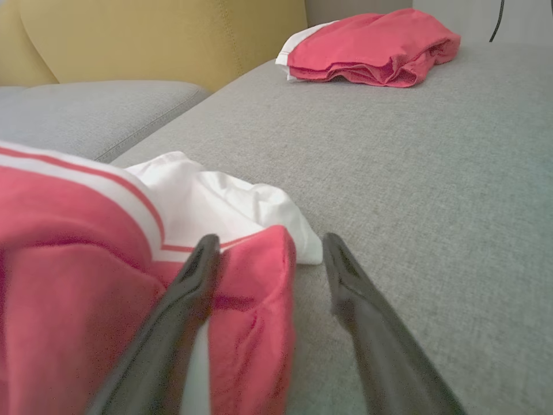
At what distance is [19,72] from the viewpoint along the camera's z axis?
133.1 cm

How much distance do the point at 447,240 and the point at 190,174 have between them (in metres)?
0.14

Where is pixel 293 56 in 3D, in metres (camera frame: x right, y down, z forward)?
(0.020, -0.175, 0.333)

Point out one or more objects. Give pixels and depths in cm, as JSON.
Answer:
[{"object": "garment", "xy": [45, 242], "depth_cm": 6.3}]

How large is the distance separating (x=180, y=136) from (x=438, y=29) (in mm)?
311

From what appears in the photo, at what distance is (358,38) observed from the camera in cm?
31.0

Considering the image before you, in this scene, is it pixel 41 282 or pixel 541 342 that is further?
pixel 541 342

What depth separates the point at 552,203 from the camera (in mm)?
160

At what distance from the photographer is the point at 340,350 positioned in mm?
115

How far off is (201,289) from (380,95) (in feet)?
0.88

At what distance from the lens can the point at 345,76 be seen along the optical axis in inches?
12.03

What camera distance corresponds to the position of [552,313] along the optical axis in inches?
4.65

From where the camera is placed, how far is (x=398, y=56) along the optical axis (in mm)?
274

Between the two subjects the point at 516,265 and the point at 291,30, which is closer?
the point at 516,265

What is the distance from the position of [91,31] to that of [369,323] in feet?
3.47

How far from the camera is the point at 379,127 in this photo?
0.767 feet

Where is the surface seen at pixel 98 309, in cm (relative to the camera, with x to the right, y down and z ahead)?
(-4.3, 2.5, 6.5)

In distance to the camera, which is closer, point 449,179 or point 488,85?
point 449,179
